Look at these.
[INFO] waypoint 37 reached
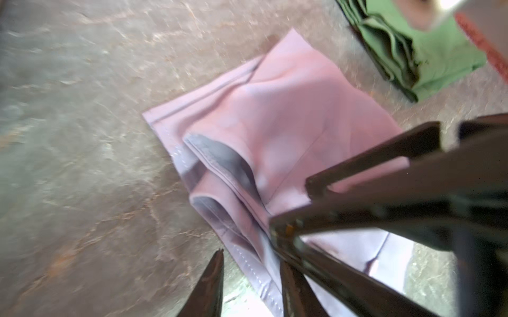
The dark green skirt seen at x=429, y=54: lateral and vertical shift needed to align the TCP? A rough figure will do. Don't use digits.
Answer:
two hundred sixty-one millimetres right, ninety-six millimetres up
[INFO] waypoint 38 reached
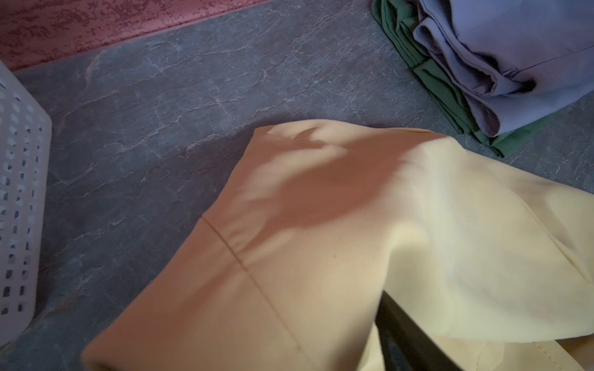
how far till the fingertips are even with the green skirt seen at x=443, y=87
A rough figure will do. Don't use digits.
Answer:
two hundred eighteen millimetres
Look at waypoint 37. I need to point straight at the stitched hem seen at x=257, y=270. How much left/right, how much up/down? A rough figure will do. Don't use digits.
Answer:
four millimetres right, fifty-six millimetres down
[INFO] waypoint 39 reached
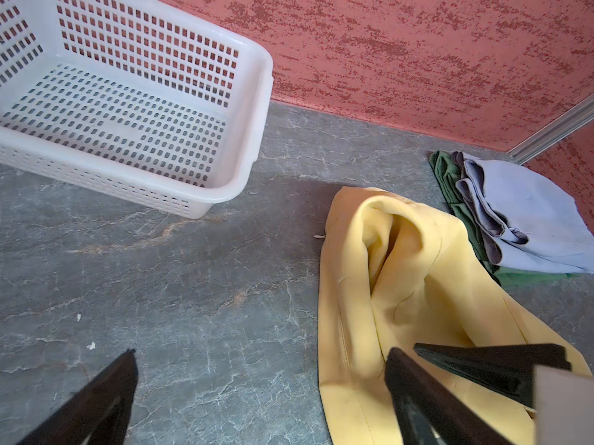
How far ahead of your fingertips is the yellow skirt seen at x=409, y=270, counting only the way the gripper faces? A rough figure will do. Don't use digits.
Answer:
one hundred twenty-nine millimetres
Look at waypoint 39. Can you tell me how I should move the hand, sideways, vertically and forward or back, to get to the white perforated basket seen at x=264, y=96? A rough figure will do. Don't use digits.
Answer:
three millimetres right, seventy-six millimetres up, two hundred sixty-nine millimetres forward
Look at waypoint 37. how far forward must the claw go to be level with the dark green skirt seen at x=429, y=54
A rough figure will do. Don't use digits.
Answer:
two hundred thirty-six millimetres
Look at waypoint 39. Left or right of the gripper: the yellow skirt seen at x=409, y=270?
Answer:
right
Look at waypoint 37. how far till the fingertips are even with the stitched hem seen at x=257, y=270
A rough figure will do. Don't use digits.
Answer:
thirty millimetres
